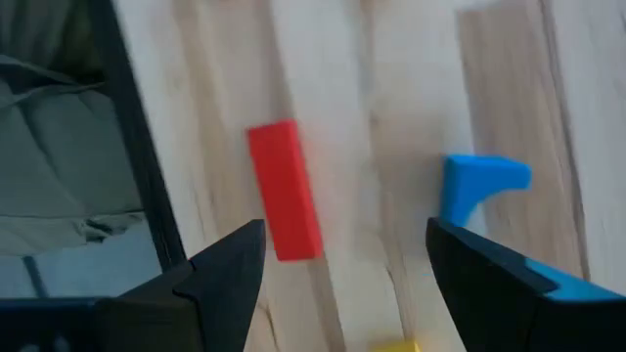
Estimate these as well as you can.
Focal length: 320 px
Input: Which way, right or left, would the blue arch @ (479,183) travel in the picture if someone kicked it straight away from the red bar @ (285,193)?
Output: right
Input: In image pixels, stepping by dx = x of the blue arch @ (479,183) minus x of the red bar @ (285,193) moves you which way, left or right?
Output: right
